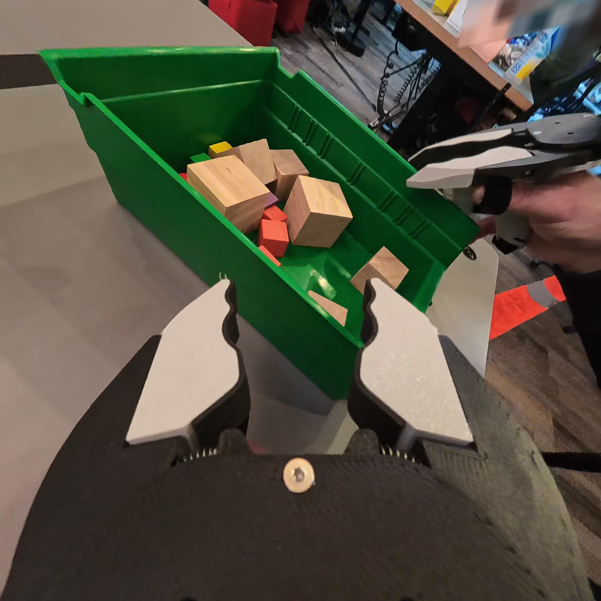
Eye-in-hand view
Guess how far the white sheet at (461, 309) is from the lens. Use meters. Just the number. 0.351
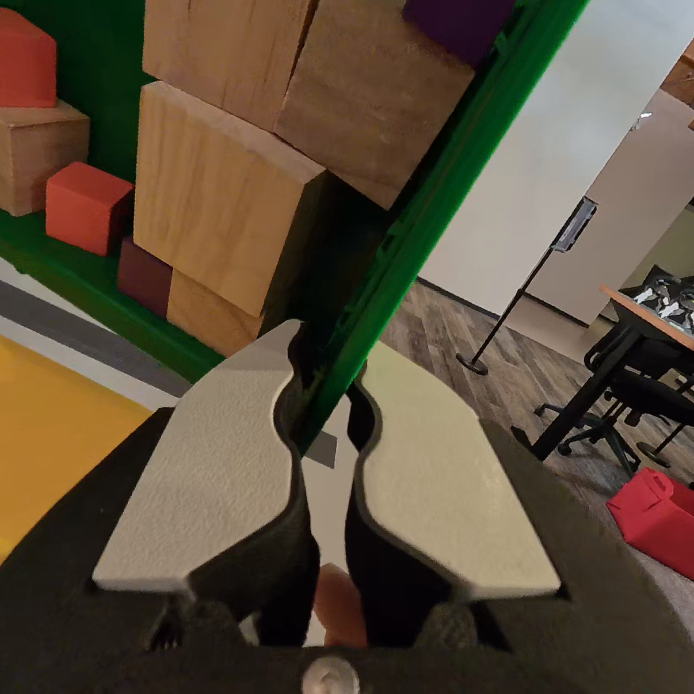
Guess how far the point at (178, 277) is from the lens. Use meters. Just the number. 0.161
